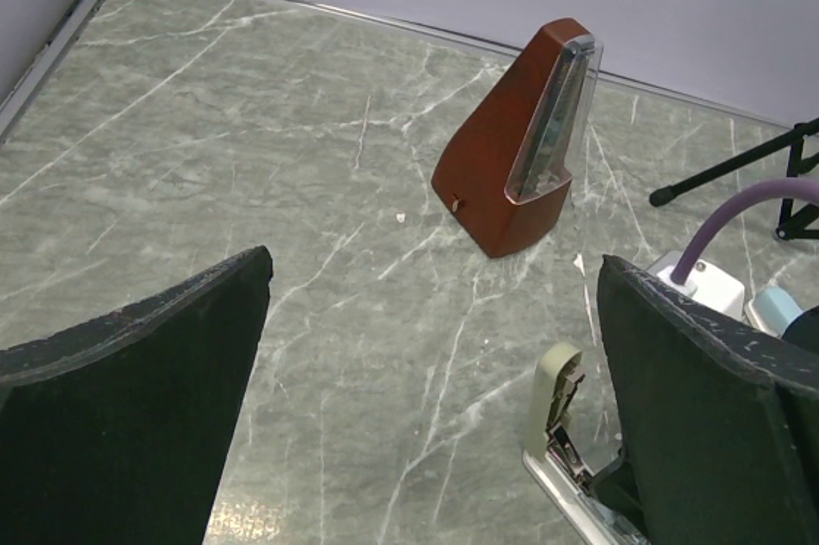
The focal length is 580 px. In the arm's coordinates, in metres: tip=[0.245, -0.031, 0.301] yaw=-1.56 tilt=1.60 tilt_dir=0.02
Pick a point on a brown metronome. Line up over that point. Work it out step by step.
Brown metronome: pixel (501, 178)
Where the gripper would land: (305, 513)
Offset right in the picture ≈ 0.108 m
Offset up in the picture ≈ 0.243 m
Picture right, in the arm's axes = (cos(yaw), sin(yaw)) = (cos(-1.56), sin(-1.56)) = (0.011, -1.000)
Picture up, in the arm's axes = (-sin(yaw), cos(yaw)) = (1.000, 0.011)
Move = offset right × picture right + offset up × picture up = 0.108 × (0.011, -1.000) + 0.243 × (1.000, 0.011) = (0.244, -0.105) m
Goal = tip + move = (0.245, -0.031) + (0.244, -0.105) = (0.489, -0.136) m
Length of the move = √(0.244² + (-0.105)²) = 0.266 m
Lined up to begin with (within 0.02 m)? 0.266 ≥ 0.02, so no
